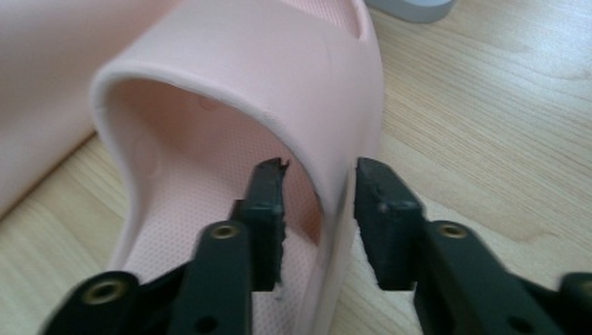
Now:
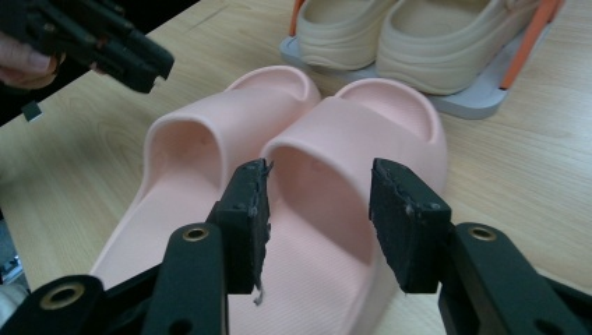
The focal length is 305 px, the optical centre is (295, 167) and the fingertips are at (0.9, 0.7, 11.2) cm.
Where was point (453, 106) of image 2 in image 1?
[394, 3]
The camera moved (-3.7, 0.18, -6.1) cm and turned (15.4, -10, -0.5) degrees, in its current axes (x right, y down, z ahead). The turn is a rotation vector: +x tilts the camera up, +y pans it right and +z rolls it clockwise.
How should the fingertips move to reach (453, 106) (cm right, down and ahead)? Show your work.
Match in image 1: (394, 3)
Lens distortion: small, but the shift is too small to rely on once the turn is undone
Estimated depth ~ 25.1 cm
Right of the camera = (x - centre x) * depth / focal length = (453 - 295) * 25.1 / 305 = 13.0 cm
Down from the camera = (y - centre y) * depth / focal length = (106 - 167) * 25.1 / 305 = -5.0 cm
From the fingertips = (right, down, depth) - fingertips = (13.0, -5.0, 25.1) - (0.9, 0.7, 11.2) = (12.1, -5.7, 13.9) cm
Would closing now pinch that exact spot? no
